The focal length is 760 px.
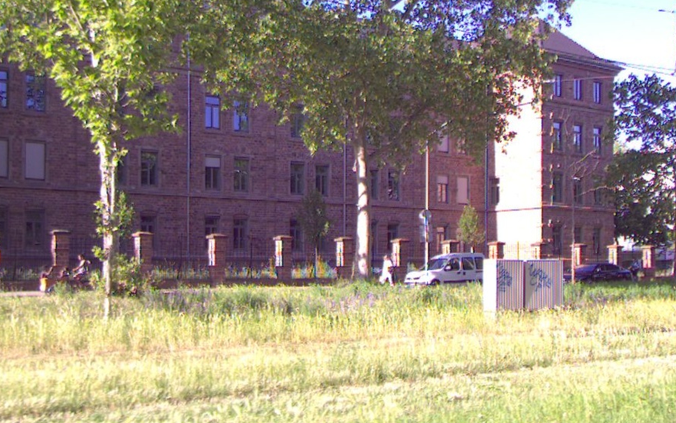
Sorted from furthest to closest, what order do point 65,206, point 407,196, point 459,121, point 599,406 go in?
1. point 407,196
2. point 65,206
3. point 459,121
4. point 599,406

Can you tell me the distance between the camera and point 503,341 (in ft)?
35.7

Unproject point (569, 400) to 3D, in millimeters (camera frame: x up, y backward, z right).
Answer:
(-1532, -6454, 1938)

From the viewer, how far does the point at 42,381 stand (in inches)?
283

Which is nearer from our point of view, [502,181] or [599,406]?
[599,406]

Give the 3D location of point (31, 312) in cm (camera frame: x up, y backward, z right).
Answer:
(-163, -1231, -516)

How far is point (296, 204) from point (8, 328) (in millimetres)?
34762

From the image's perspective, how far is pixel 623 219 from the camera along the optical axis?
3183 inches

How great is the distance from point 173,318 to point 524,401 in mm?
7497

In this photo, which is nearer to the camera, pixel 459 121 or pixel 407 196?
pixel 459 121

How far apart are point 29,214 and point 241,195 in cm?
1368

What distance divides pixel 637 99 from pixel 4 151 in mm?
33784

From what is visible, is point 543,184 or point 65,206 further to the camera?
point 543,184

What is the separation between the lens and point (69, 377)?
7.32 metres

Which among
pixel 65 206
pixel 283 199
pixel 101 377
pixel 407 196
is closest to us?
pixel 101 377

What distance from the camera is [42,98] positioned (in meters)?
42.9

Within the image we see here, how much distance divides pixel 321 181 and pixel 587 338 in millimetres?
43202

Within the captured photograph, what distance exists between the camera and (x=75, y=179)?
43579 mm

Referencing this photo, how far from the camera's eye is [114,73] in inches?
543

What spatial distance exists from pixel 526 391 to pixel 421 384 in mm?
1172

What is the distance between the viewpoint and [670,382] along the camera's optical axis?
23.8ft

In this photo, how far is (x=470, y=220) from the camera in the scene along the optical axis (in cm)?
5268

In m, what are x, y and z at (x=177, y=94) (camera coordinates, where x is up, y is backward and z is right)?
(7.04, -47.55, -10.17)
